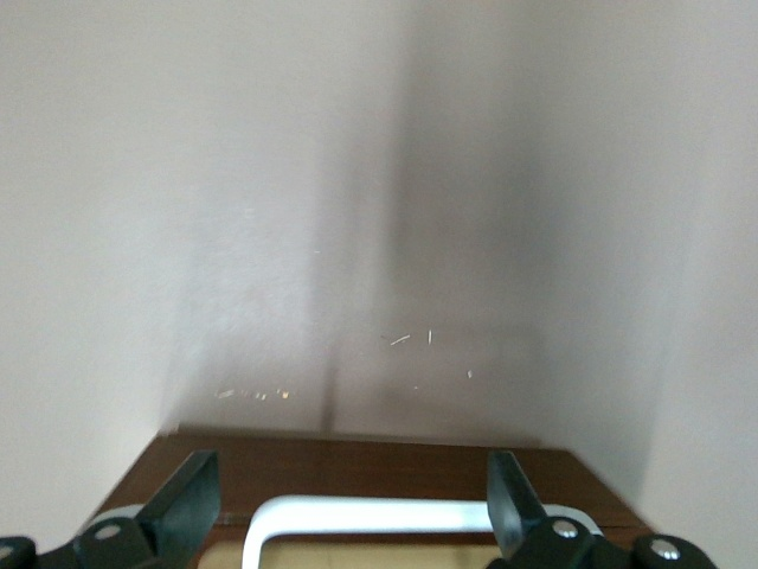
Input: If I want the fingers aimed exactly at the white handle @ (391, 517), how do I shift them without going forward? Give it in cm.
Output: That's 1.5 cm to the right and 5.8 cm down.
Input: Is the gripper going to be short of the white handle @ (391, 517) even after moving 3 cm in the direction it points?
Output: yes
